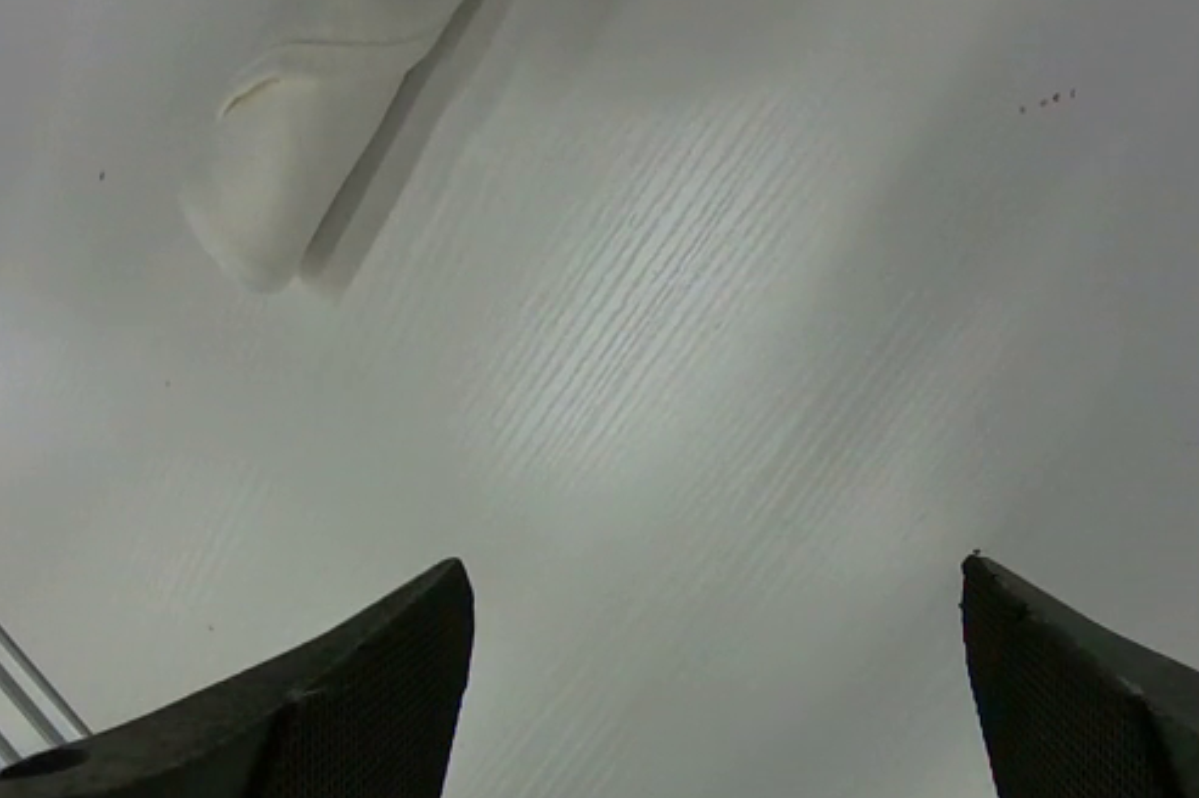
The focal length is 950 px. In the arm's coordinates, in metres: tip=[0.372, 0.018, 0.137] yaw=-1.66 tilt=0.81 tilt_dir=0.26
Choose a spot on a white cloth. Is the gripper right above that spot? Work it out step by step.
White cloth: pixel (295, 125)
Going straight down, the gripper lands at: (870, 474)
Gap right in the picture ≈ -0.173 m
Gap up in the picture ≈ 0.106 m
Picture right, in the arm's axes = (cos(yaw), sin(yaw)) = (cos(-1.66), sin(-1.66)) = (-0.089, -0.996)
Picture up, in the arm's axes = (-sin(yaw), cos(yaw)) = (0.996, -0.089)
Move = gap right · picture right + gap up · picture up = -0.173 · (-0.089, -0.996) + 0.106 · (0.996, -0.089) = (0.121, 0.163) m
Target = tip + move = (0.372, 0.018) + (0.121, 0.163) = (0.493, 0.181) m
Distance to move = √(0.121² + 0.163²) = 0.203 m
Lined up (within 0.02 m)? 0.203 ≥ 0.02, so no
